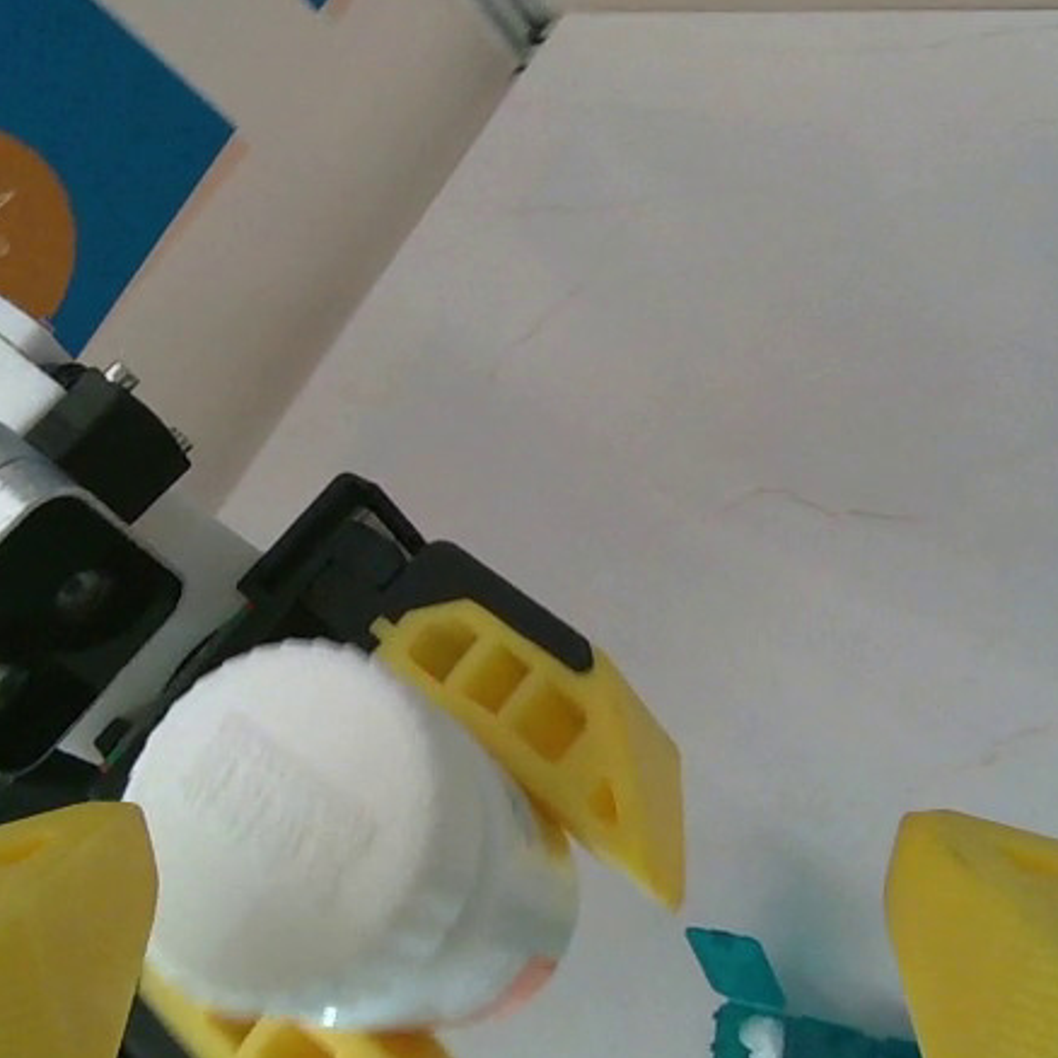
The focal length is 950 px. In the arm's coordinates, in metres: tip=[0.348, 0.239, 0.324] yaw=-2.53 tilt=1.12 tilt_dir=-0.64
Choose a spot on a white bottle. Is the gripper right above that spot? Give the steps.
White bottle: at (332, 839)
Where the gripper would land: (1032, 1027)
Error right in the image: about -0.021 m
Error up in the image: about 0.003 m
Image right, in the arm's axes = (cos(yaw), sin(yaw)) = (cos(-2.53), sin(-2.53)) = (-0.819, -0.574)
Image up, in the arm's axes = (-sin(yaw), cos(yaw)) = (0.574, -0.819)
Move = error right * image right + error up * image up = -0.021 * (-0.819, -0.574) + 0.003 * (0.574, -0.819) = (0.019, 0.010) m
New position = tip + move = (0.348, 0.239) + (0.019, 0.010) = (0.367, 0.249) m
Distance to move = sqrt(0.019^2 + 0.010^2) = 0.021 m
Lined up (within 0.02 m)? 0.021 >= 0.02, so no
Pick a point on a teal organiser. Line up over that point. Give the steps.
Teal organiser: at (803, 1051)
Where the gripper would land: (1032, 1027)
Error right in the image: about -0.071 m
Error up in the image: about -0.007 m
Image right, in the arm's axes = (cos(yaw), sin(yaw)) = (cos(-2.53), sin(-2.53)) = (-0.819, -0.574)
Image up, in the arm's axes = (-sin(yaw), cos(yaw)) = (0.574, -0.819)
Move = error right * image right + error up * image up = -0.071 * (-0.819, -0.574) + (-0.007) * (0.574, -0.819) = (0.054, 0.046) m
New position = tip + move = (0.348, 0.239) + (0.054, 0.046) = (0.402, 0.285) m
Distance to move = sqrt(0.054^2 + 0.046^2) = 0.071 m
Lined up before moving (within 0.02 m)? 0.071 >= 0.02, so no
